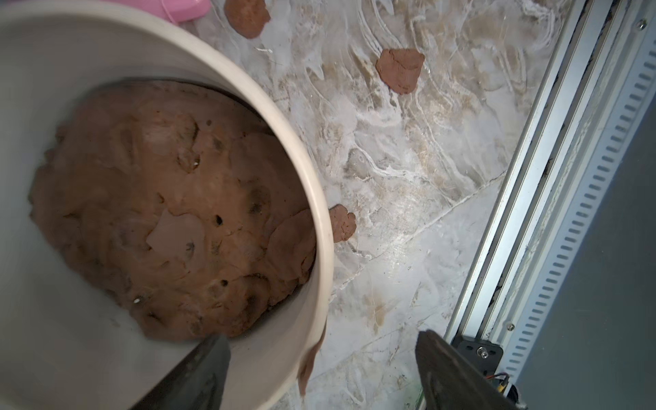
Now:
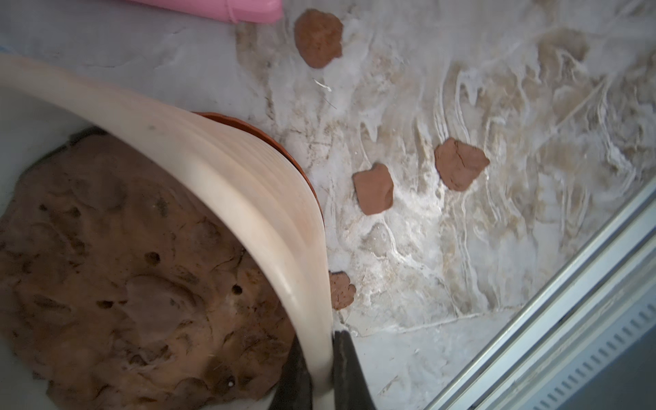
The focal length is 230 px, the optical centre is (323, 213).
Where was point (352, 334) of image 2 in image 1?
[367, 258]
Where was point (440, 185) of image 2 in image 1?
[391, 94]
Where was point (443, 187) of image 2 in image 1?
[394, 94]
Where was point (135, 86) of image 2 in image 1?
hidden
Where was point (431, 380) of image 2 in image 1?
[451, 275]
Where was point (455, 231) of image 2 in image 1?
[420, 129]
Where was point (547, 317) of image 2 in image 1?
[531, 174]
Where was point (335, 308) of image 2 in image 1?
[343, 239]
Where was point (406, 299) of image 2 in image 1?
[401, 208]
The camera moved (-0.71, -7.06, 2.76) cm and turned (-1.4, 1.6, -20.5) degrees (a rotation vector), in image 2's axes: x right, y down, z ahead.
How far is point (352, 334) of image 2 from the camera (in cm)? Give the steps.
In image 1: (367, 258)
Lens distortion: small, but non-square pixels can throw off triangulation
Depth: about 26.8 cm
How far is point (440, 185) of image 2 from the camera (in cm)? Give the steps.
In image 1: (391, 94)
Lens distortion: small, but non-square pixels can throw off triangulation
Depth: about 22.8 cm
